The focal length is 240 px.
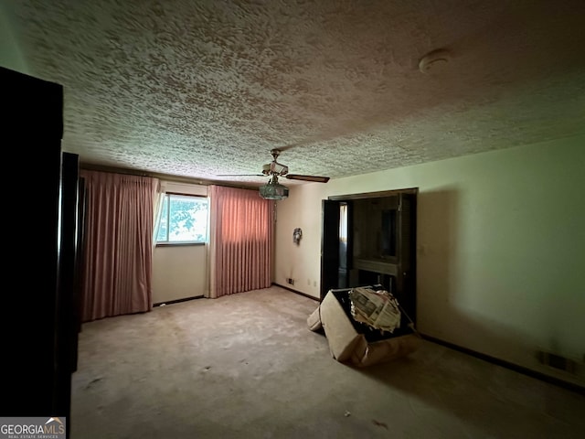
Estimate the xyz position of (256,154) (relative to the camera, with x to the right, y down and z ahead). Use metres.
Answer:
(-0.43, -0.77, 2.86)

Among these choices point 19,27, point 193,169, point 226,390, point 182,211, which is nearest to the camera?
point 19,27

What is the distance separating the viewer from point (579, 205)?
216cm

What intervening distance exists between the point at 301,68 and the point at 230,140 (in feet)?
4.23

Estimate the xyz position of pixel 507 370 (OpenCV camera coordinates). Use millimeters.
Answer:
(2197, 1544, 2461)

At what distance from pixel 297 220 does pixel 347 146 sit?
9.17 ft

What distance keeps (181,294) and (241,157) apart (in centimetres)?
296

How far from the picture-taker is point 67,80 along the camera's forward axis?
1.47 meters

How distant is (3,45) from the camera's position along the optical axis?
1078 millimetres

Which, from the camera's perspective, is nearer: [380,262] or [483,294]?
[483,294]

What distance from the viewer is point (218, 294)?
4699 mm

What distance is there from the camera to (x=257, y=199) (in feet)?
17.2

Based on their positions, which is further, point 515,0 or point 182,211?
point 182,211

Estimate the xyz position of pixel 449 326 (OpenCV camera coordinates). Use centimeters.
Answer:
(192, 132, 296)

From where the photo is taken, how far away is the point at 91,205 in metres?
3.52

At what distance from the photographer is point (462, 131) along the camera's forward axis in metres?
2.14

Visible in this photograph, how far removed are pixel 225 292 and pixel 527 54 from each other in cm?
497

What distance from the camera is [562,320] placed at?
2234 millimetres

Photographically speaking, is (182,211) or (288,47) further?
(182,211)

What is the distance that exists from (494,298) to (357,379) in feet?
5.69

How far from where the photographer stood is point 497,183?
2.62m

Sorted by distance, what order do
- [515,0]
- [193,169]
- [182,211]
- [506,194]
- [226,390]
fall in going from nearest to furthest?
[515,0] → [226,390] → [506,194] → [193,169] → [182,211]

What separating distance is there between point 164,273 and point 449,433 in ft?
14.1
